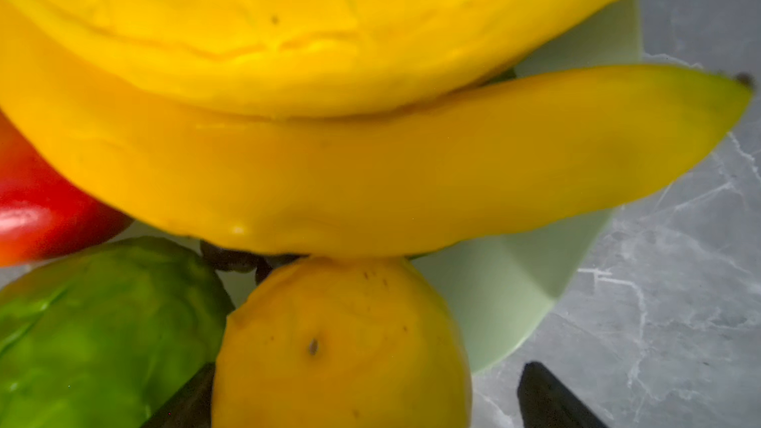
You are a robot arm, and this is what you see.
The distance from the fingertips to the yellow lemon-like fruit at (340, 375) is 3 cm.
